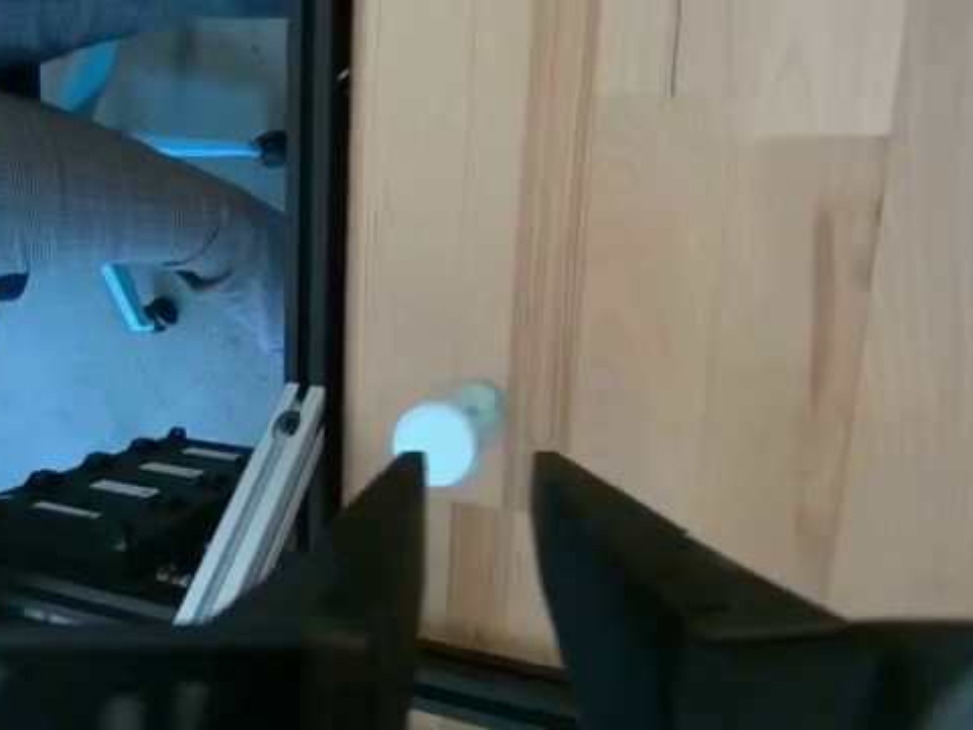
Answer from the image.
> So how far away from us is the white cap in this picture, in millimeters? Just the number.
204
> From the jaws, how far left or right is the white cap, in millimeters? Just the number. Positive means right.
-7
